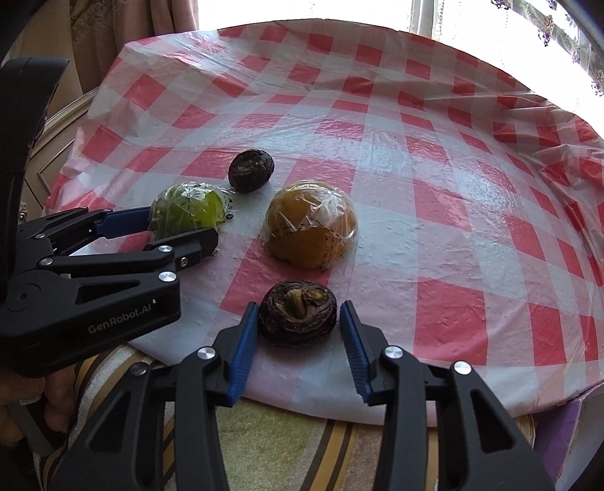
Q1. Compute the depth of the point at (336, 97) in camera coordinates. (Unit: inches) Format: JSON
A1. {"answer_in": 14.4}

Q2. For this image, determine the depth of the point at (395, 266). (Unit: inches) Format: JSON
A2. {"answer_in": 5.7}

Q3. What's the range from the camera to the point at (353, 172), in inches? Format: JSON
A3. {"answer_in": 8.2}

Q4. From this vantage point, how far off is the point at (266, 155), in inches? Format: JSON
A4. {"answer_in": 7.0}

